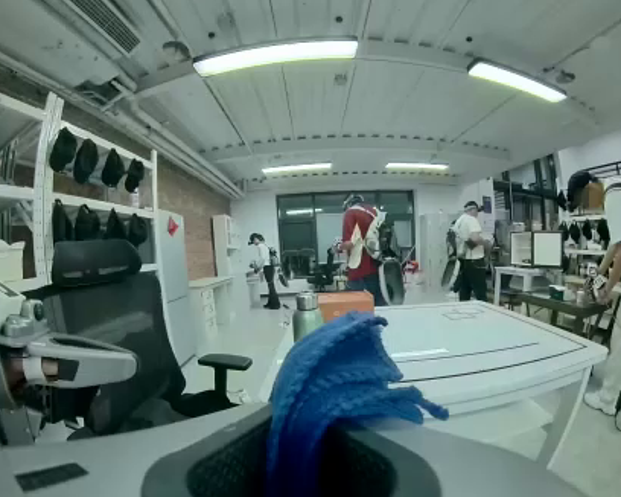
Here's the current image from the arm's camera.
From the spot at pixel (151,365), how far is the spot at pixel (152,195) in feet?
About 5.1 ft
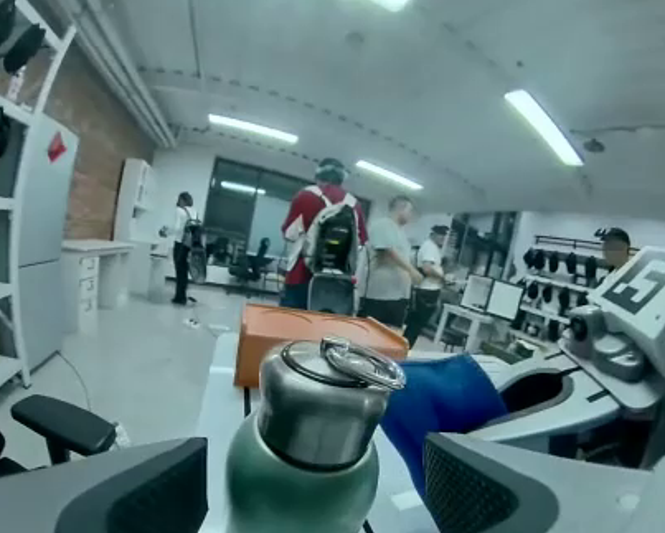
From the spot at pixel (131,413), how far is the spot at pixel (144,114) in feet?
About 12.8 ft
